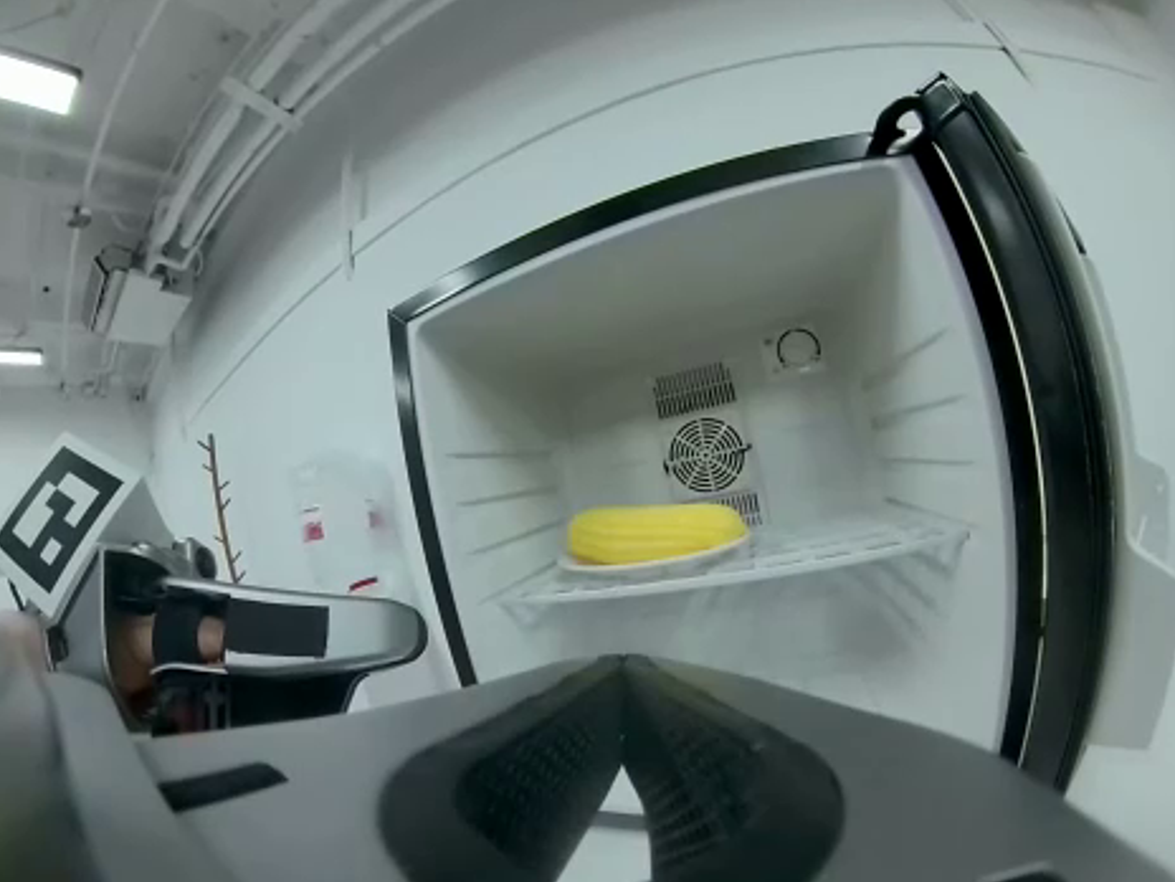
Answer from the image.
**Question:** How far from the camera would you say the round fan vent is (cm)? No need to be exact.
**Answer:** Roughly 42 centimeters

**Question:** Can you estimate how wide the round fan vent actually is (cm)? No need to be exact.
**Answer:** Roughly 8 centimeters

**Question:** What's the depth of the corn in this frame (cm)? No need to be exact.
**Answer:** Roughly 31 centimeters

